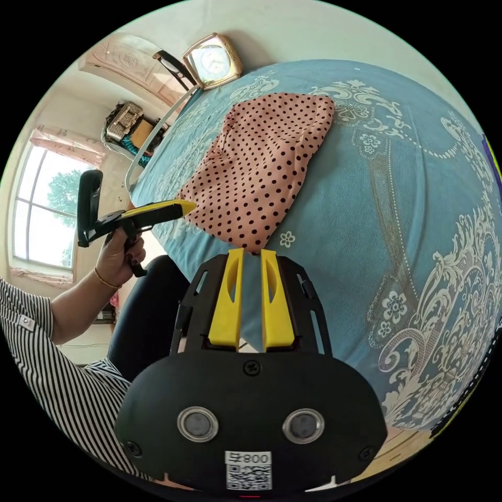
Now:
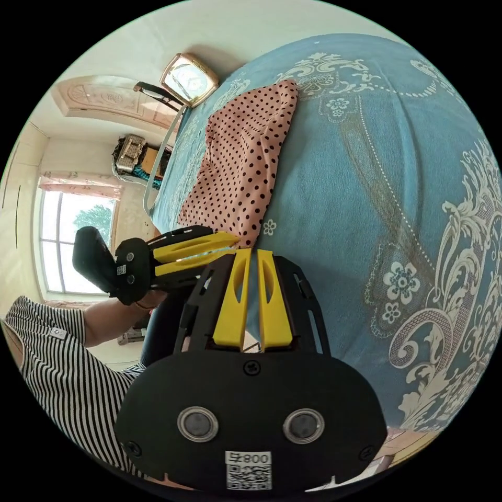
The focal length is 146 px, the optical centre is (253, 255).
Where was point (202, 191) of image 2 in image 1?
[208, 179]
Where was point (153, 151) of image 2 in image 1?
[147, 124]
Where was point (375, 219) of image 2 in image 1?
[385, 255]
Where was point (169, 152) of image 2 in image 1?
[163, 129]
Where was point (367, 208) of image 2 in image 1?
[380, 244]
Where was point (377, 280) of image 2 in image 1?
[378, 303]
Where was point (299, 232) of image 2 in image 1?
[318, 251]
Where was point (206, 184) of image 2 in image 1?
[215, 172]
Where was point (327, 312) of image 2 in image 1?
[335, 326]
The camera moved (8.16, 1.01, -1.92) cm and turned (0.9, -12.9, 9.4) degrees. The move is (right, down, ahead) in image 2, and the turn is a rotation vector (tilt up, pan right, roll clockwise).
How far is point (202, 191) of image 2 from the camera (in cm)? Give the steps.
Match in image 1: (208, 179)
Lens distortion: too large to triangulate
Depth ~ 38.1 cm
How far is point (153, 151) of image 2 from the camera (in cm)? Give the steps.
Match in image 1: (147, 124)
Lens distortion: too large to triangulate
Depth ~ 203.1 cm
